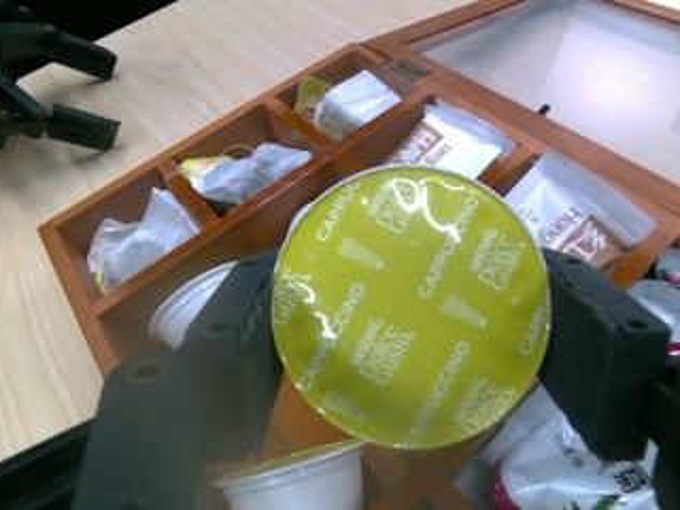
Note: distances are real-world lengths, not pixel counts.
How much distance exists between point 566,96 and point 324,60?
14.7cm

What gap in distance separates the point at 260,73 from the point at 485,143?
0.711ft

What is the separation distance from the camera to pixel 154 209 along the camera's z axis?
0.225m

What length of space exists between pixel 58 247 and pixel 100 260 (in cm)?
2.0

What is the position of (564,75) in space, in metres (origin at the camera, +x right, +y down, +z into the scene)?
(0.142, -0.113, 0.282)

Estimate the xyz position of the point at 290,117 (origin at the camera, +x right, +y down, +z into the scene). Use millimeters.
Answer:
(-25, -70, 239)

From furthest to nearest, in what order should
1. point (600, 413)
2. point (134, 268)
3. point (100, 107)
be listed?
point (100, 107)
point (134, 268)
point (600, 413)

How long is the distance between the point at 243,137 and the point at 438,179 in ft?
0.628

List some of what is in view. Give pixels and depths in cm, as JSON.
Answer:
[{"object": "tea sachets", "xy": [236, 168], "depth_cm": 21.8}]

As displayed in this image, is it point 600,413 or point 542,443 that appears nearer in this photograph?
point 600,413

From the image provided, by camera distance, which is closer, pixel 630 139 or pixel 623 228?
pixel 623 228

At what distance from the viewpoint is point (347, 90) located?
249 mm

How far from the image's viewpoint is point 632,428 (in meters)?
0.070

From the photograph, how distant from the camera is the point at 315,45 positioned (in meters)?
0.368

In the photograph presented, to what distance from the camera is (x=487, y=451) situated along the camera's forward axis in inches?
5.77

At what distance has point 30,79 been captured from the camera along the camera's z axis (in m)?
0.408

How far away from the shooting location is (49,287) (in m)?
0.271

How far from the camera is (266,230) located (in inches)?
8.46
